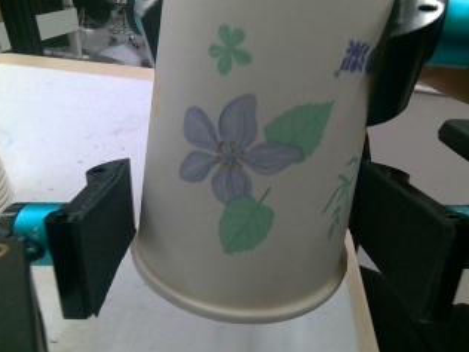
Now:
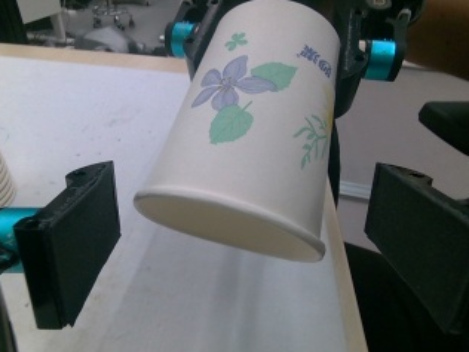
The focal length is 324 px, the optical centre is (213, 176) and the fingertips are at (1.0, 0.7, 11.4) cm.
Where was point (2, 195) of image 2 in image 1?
out of view
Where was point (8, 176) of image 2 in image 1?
[5, 179]
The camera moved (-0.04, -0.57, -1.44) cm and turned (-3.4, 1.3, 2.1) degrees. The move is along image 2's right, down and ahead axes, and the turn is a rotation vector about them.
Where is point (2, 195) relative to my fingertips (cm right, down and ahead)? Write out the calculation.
Match in image 1: out of view, so can't triangulate
Estimated depth ≈ 23.9 cm
Right of the camera ≈ -15.8 cm
Down from the camera ≈ 1.4 cm
Offset = (right, down, depth) - fingertips = (-15.8, 1.4, 23.9) - (1.0, 0.7, 11.4) = (-16.8, 0.7, 12.5) cm
Between the fingers? no
